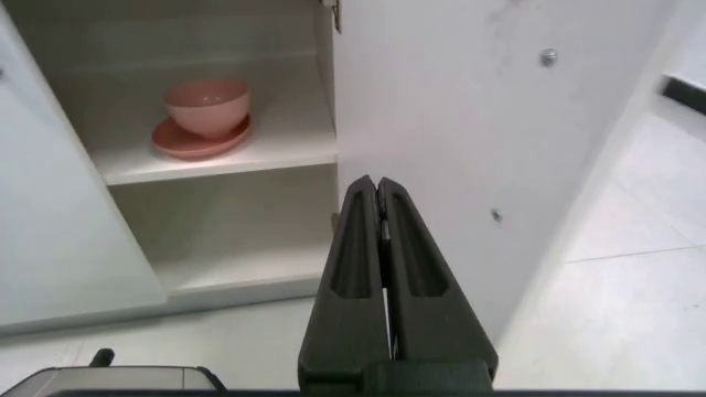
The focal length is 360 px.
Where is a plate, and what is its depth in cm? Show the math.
Location: (198, 139)
Edges: (151, 140), (247, 137)
Size in the image = sqrt((247 - 151)^2 + (140 - 137)^2) = 96 px
True size: about 15.3 cm
Depth = focal length * true size / size in the image = 360 * 15.3 / 96 = 57.4 cm
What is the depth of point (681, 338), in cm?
73.4
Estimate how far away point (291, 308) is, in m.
0.785
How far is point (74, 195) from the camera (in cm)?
52.6
